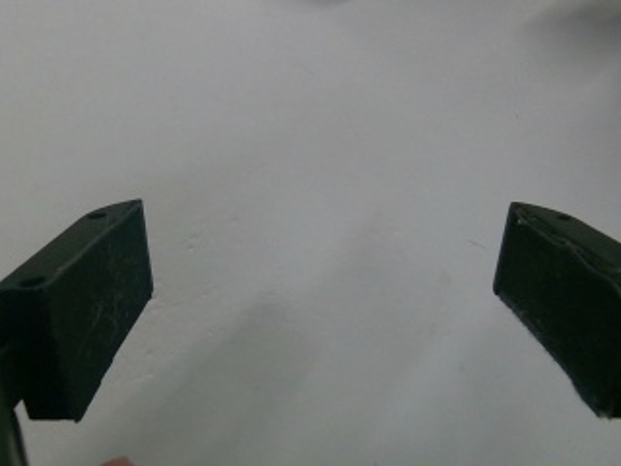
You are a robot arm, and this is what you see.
Which has the lower depth value, the point at 356,354 or the point at 61,309?
=> the point at 61,309
Which has the lower depth value, the point at 231,208 or the point at 142,57?
=> the point at 231,208
whether the point at 2,183 is farther from the viewer than the point at 76,57
Write 1 for yes and 0 for no.
=> 0
How much distance separates the camera from the point at 416,142? [cm]
=> 19.1 cm
What's the length of the vector from the point at 2,183 to the point at 231,208? [cm]
=> 8.8 cm
